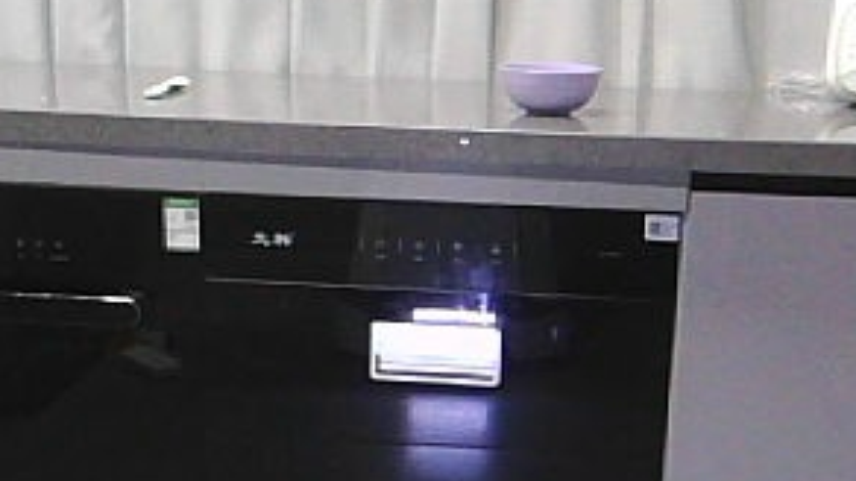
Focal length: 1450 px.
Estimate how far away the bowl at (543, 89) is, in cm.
181.6
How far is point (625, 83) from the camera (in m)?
2.270
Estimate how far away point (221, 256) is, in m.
1.774
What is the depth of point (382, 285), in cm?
176.8
